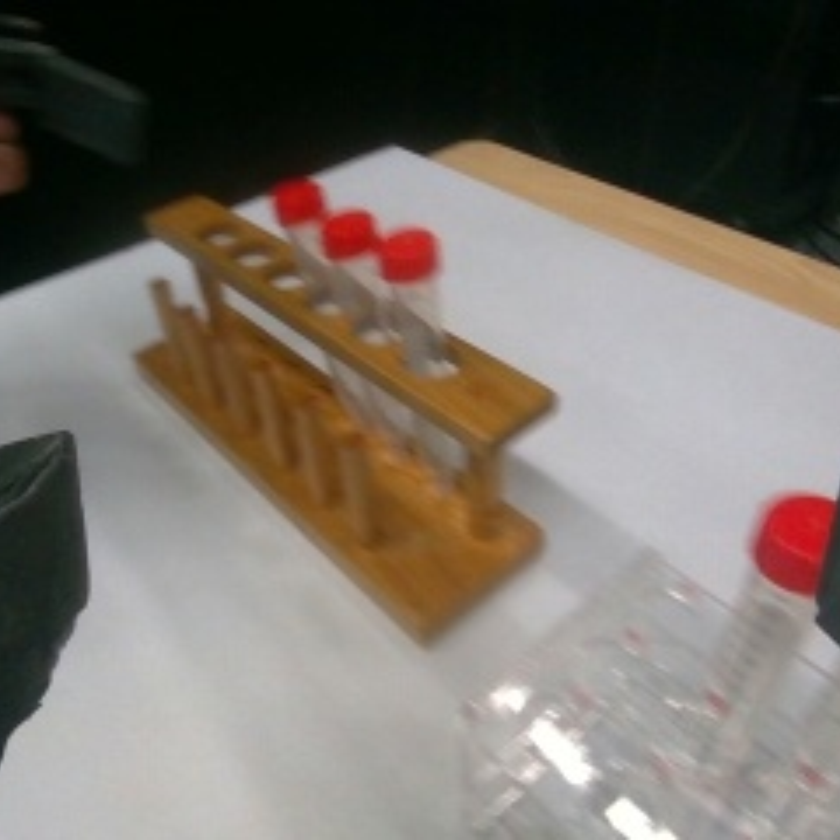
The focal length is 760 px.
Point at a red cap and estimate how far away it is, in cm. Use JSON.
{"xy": [799, 516], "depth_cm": 15.9}
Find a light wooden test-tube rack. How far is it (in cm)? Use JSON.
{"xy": [421, 533], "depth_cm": 30.9}
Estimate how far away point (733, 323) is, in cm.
42.3
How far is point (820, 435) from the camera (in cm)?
35.3
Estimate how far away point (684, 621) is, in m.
0.208
